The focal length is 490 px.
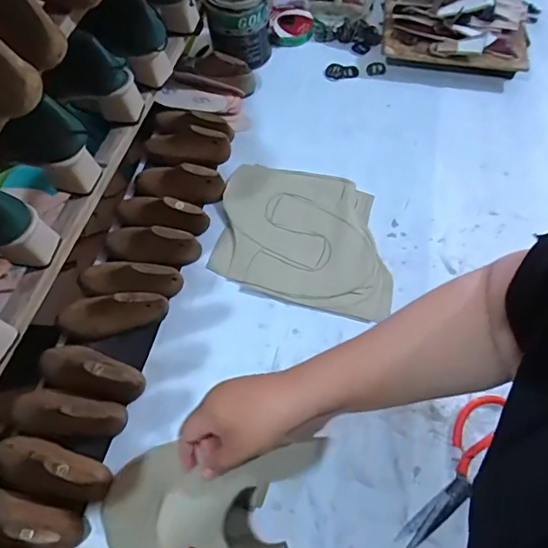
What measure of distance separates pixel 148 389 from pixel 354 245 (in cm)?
33.6

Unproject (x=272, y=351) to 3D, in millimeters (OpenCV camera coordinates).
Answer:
(-1, 100, 653)

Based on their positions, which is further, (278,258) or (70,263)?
(70,263)

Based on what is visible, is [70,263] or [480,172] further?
[70,263]

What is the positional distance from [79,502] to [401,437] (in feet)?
1.221

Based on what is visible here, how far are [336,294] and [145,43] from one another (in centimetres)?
43.1

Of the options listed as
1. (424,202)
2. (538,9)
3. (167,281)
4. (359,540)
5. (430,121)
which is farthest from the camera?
(538,9)

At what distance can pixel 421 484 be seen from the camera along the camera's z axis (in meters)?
0.575

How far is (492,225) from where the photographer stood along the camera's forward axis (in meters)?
0.726

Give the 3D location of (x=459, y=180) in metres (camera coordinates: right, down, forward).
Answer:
(0.301, -0.152, 0.772)

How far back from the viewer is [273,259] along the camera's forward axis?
706 mm

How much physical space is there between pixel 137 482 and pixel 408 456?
31.1 centimetres

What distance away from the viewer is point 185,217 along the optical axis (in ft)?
2.265

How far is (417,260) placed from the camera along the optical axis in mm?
702

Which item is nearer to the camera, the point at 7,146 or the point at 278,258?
the point at 7,146

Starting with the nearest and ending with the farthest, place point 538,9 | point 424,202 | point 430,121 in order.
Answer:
1. point 424,202
2. point 430,121
3. point 538,9

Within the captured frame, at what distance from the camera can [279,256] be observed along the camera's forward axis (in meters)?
0.707

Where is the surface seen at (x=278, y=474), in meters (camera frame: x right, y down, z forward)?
(0.006, 0.211, 0.535)

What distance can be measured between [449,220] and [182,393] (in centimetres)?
46.2

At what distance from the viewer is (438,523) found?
21.64 inches

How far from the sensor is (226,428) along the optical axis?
46.9 cm

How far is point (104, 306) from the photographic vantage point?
0.649m

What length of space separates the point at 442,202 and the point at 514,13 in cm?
43.9
